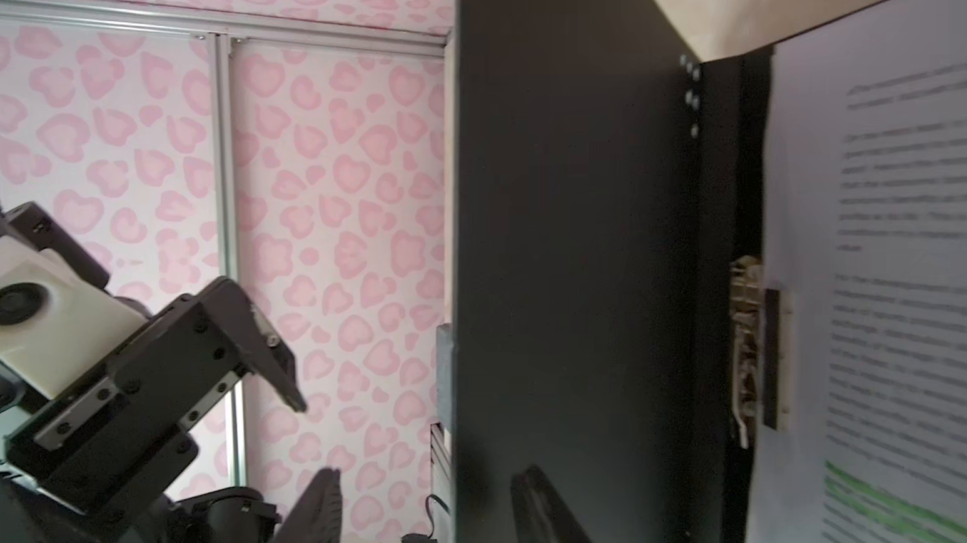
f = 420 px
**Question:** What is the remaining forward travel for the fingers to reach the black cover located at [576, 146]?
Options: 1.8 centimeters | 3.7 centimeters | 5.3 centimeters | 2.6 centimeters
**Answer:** 5.3 centimeters

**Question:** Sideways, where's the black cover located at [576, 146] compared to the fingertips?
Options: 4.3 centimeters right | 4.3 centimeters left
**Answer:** 4.3 centimeters right

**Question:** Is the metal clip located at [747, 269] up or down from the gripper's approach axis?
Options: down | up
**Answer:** down

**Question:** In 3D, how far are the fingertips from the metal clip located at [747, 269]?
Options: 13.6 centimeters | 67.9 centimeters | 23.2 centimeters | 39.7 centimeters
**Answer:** 23.2 centimeters

